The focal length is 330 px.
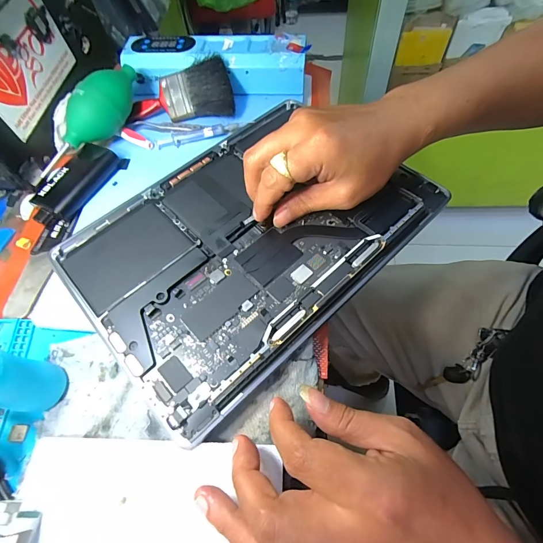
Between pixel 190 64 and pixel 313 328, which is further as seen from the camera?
pixel 190 64

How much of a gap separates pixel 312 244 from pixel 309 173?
6.4 cm

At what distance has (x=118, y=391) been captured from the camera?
0.809 feet

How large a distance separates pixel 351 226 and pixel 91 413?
0.248 metres

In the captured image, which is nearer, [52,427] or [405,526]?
[405,526]

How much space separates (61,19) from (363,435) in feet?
1.591

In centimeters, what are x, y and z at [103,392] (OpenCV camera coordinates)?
(-12.5, 9.0, 24.9)

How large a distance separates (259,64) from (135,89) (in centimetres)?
15.3

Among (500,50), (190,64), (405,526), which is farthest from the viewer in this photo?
(190,64)

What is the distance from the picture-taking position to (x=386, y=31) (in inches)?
31.79

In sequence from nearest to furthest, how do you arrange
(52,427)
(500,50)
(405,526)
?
1. (405,526)
2. (52,427)
3. (500,50)

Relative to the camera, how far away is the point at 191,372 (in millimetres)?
233

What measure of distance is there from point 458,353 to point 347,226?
29.1 cm

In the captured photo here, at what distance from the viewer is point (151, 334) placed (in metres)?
0.249

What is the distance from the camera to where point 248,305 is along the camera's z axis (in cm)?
25.4

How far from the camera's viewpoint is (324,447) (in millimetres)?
177

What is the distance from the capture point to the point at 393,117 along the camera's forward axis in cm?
25.1

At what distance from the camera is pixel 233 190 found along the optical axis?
12.36 inches

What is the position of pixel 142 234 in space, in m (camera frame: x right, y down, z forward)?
(-0.114, -0.033, 0.295)

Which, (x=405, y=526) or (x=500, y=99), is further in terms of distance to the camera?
(x=500, y=99)

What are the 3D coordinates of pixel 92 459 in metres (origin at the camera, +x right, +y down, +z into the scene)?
(-0.117, 0.123, 0.219)

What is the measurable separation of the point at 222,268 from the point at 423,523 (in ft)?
0.661

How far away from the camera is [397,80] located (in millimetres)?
826
